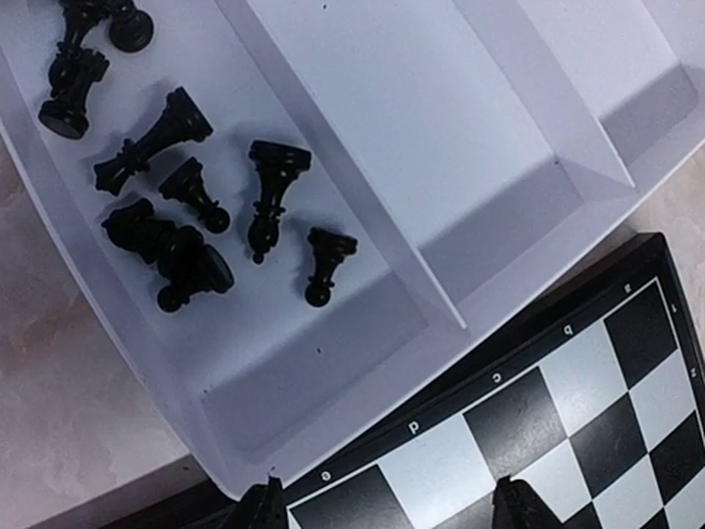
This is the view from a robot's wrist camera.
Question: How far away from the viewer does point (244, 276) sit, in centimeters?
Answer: 16.2 cm

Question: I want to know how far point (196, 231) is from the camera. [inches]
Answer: 6.0 in

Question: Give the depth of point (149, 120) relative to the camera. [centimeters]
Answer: 15.7 cm

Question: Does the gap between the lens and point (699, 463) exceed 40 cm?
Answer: nope

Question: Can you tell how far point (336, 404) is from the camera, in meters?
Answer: 0.160 m

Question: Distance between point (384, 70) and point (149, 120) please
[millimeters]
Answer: 83 mm

